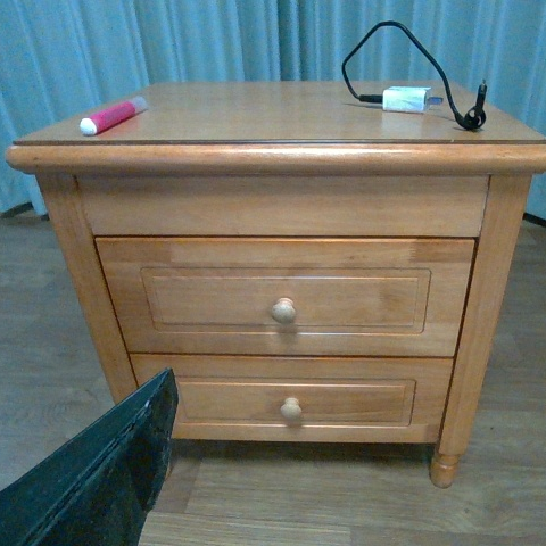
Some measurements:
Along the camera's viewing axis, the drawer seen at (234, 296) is 47 cm out.
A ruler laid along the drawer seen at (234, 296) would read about 37 cm.
